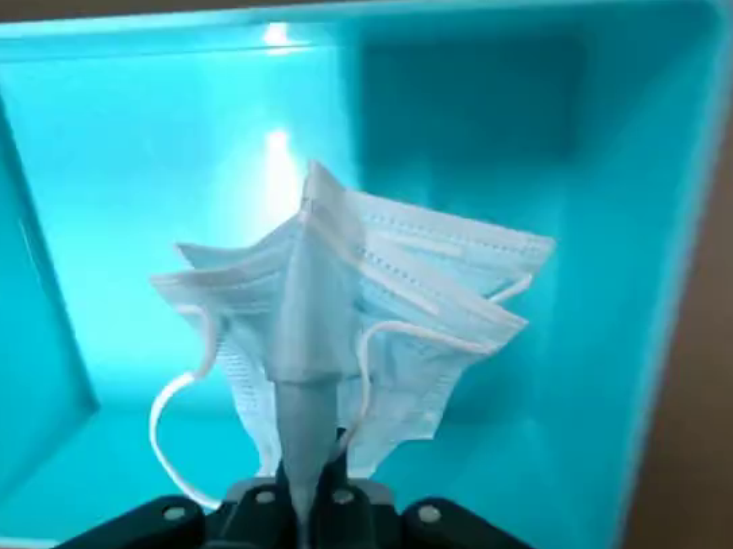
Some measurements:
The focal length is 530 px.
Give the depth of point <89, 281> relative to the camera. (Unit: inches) 12.3
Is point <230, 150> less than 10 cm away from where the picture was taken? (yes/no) No
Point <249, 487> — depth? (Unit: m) 0.110
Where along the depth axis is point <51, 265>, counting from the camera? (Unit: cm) 31.0
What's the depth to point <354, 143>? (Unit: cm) 27.0
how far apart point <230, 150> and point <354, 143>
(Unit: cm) 6.6
